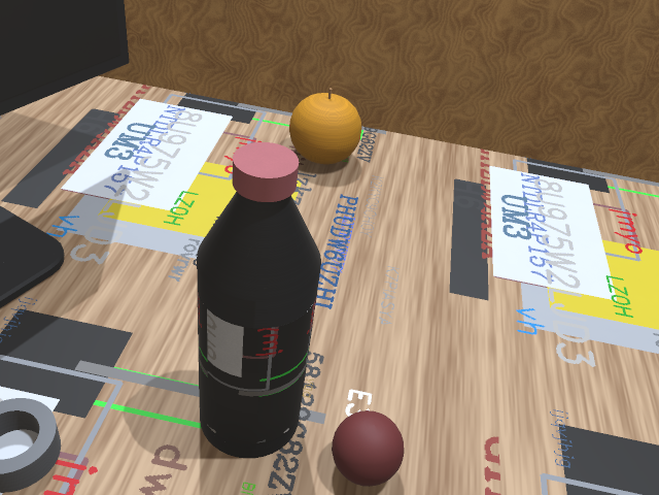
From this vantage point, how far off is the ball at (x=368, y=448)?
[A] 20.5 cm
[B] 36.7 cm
[B] 36.7 cm
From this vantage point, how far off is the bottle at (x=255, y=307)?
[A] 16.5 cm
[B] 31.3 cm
[B] 31.3 cm
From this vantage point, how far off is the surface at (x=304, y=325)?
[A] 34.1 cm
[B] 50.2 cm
[A] 34.1 cm
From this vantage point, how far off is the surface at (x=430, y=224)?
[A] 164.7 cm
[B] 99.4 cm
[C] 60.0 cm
[C] 60.0 cm
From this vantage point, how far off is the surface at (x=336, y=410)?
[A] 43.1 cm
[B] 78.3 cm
[A] 43.1 cm
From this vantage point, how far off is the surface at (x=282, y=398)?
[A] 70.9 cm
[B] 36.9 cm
[B] 36.9 cm
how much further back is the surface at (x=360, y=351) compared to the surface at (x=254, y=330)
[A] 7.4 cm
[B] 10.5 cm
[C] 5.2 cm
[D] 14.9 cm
[D] 14.9 cm
